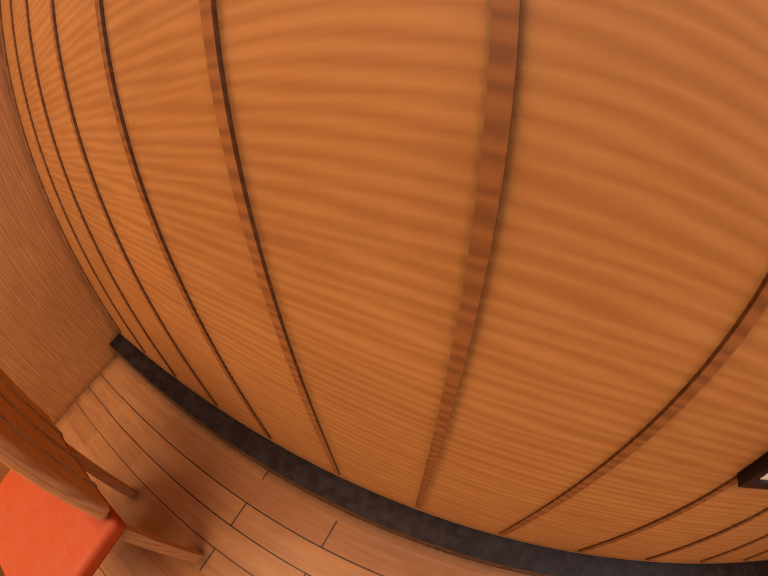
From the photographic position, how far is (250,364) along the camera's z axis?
0.68 m

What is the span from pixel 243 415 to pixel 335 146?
1026 millimetres

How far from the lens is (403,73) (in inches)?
8.39

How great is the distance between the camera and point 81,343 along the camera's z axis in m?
1.23

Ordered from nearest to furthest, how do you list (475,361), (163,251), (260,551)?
(475,361)
(163,251)
(260,551)

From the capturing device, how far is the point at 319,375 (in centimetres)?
55.5

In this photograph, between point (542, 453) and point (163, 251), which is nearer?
point (542, 453)

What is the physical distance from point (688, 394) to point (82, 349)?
212.2 cm

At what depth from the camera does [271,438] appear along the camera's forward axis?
1.04 m

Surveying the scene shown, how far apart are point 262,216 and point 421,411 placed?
352mm

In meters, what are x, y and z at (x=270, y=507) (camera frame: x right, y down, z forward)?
(-0.397, 0.767, 0.977)

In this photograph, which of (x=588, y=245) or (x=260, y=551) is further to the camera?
(x=260, y=551)

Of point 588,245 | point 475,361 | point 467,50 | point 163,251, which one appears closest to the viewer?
point 467,50

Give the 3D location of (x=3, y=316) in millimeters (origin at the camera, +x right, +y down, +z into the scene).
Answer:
(-1645, 123, 802)

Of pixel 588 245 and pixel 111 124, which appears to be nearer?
pixel 588 245

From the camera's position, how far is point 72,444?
3.374 ft

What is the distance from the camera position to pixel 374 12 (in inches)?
7.43

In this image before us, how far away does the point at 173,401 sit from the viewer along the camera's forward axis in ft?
3.90

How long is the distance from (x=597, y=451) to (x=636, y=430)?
77 millimetres

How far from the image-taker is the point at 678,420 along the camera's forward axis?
0.921 ft

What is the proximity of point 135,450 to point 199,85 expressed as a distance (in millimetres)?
1491

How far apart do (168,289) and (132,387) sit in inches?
44.36

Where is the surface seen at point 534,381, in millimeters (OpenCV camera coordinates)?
(168, 105, 347)
